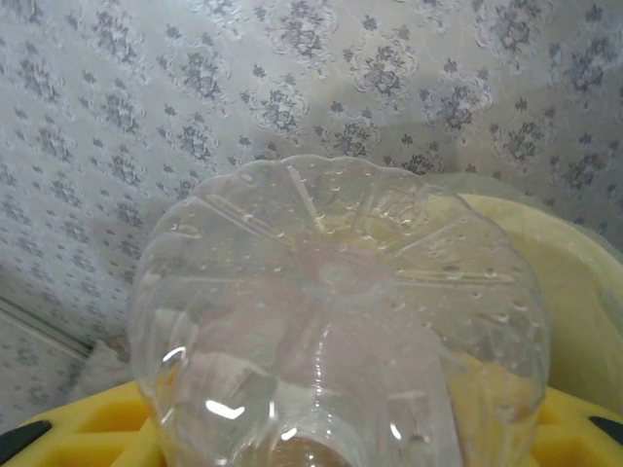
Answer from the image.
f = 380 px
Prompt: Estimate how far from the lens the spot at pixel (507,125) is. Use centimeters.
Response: 39.6 centimeters, roughly.

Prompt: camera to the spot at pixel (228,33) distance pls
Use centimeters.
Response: It's roughly 35.6 centimeters from the lens.

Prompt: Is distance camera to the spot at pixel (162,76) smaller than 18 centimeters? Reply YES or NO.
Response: NO

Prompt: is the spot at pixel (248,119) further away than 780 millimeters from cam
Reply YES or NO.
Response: NO

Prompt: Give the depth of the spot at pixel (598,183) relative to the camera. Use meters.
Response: Around 0.438 meters.

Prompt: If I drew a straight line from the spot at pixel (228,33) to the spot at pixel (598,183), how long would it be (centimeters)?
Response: It's about 44.0 centimeters.

